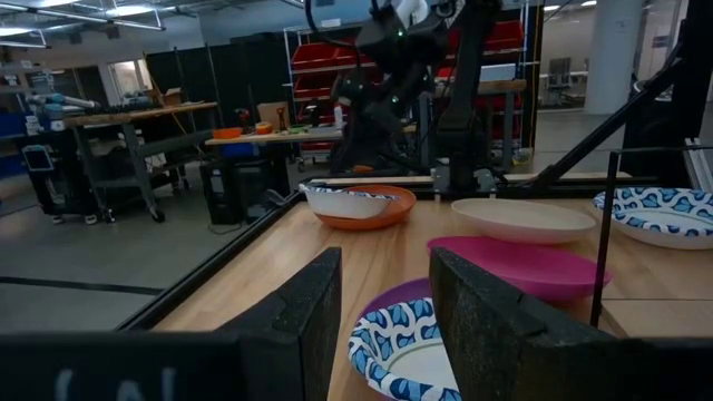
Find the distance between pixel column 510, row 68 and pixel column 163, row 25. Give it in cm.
~462.1 centimetres

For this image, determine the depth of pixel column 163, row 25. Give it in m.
~4.898 metres

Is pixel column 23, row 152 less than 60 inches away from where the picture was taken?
no

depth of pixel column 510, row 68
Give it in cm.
~280.9 centimetres

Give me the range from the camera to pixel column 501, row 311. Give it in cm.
~6.6 centimetres

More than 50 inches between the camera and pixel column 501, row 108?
yes

